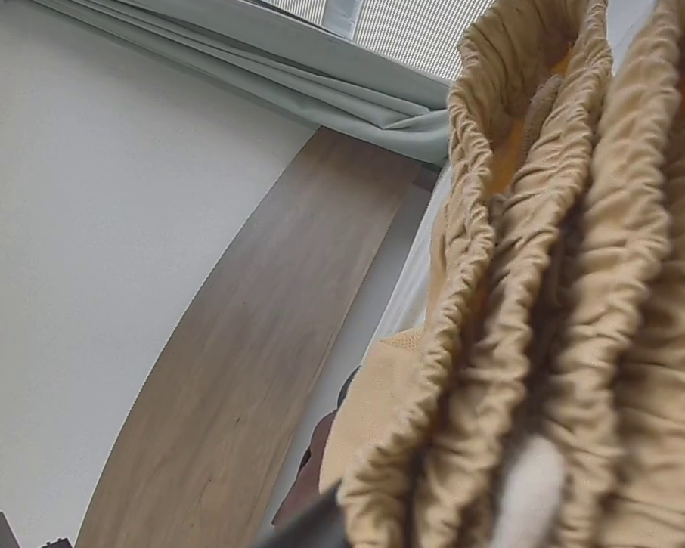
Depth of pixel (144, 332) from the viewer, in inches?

Close to 41.7 in.

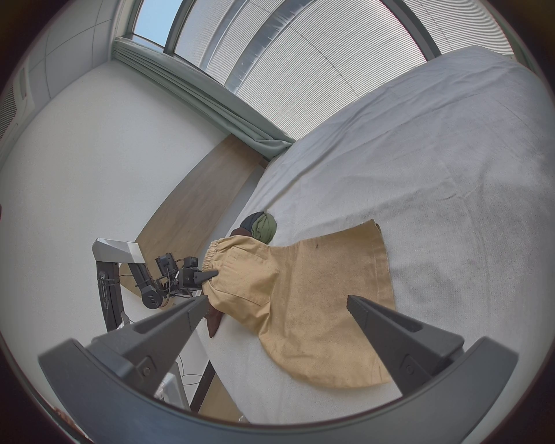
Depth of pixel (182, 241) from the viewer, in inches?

Close to 33.6 in.

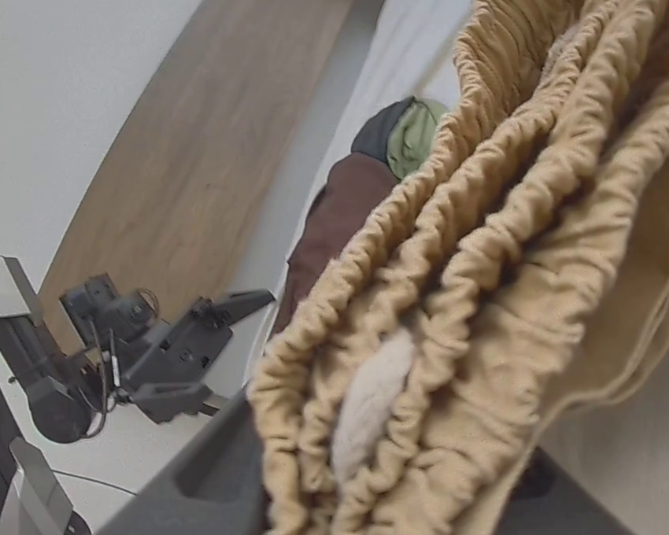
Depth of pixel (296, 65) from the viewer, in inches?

Close to 39.5 in.

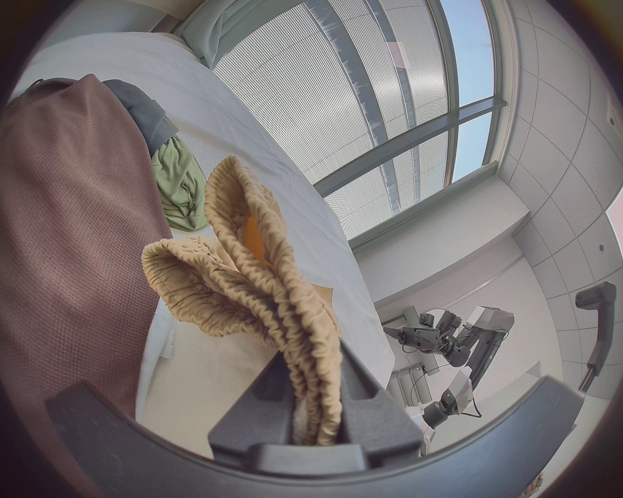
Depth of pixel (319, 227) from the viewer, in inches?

Close to 32.7 in.

